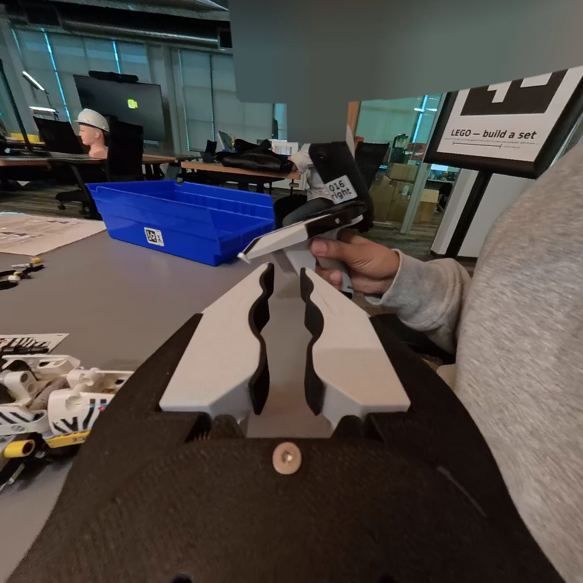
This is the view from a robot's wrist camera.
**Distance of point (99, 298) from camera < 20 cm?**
no

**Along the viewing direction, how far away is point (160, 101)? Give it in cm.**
Maybe 484.8 cm.

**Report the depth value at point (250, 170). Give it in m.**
Roughly 1.518 m.

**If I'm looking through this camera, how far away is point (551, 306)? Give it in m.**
Roughly 0.158 m.

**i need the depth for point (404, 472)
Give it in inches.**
Estimated at 1.9 in.

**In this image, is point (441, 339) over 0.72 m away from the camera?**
no

